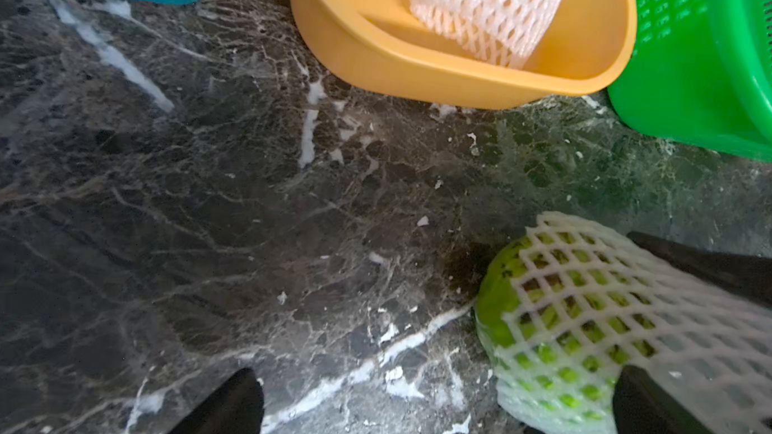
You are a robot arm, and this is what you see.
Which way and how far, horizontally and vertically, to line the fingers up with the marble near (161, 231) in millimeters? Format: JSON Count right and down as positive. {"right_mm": -103, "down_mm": -5}
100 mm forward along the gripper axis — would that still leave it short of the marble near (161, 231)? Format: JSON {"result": false}
